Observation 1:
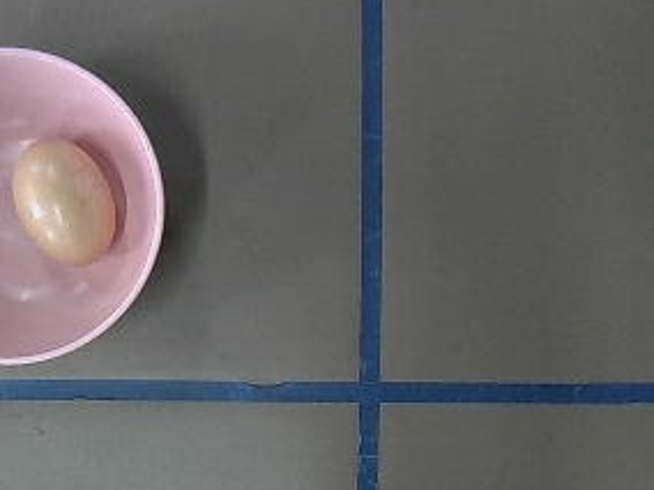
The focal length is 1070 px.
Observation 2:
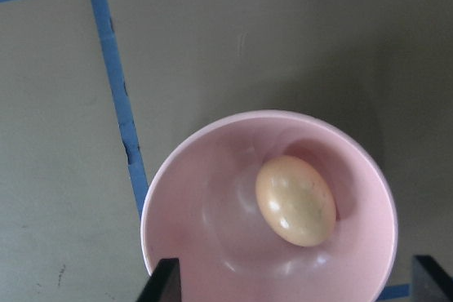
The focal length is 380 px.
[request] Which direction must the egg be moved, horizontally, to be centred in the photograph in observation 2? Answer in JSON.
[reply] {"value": "left"}
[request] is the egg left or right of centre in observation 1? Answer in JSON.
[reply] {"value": "left"}
